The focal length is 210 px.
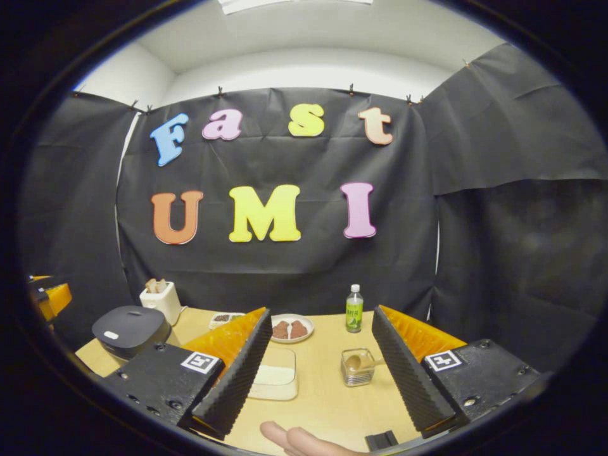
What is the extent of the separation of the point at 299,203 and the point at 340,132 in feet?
1.718

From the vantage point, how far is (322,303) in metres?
0.981

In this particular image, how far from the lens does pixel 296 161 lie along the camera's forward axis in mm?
1018

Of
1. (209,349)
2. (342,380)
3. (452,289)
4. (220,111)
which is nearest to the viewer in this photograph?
(209,349)

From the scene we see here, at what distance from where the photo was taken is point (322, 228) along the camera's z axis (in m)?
0.999

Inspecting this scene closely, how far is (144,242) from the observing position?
31.53 inches

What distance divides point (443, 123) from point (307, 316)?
4.467ft

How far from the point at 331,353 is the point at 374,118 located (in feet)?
4.462

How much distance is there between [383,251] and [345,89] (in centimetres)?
119.6

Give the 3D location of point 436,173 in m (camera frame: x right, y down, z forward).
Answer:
(0.734, -0.355, 0.929)

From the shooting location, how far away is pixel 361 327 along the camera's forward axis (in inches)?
27.25

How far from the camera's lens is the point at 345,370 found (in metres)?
0.375

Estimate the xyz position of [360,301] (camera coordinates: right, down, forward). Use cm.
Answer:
(19.8, 30.0, 66.2)

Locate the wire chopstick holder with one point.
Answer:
(358,367)

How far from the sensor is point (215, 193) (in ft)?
3.177

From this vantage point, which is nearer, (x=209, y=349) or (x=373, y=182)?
(x=209, y=349)

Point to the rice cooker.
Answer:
(131, 329)

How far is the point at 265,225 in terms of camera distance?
1004 mm
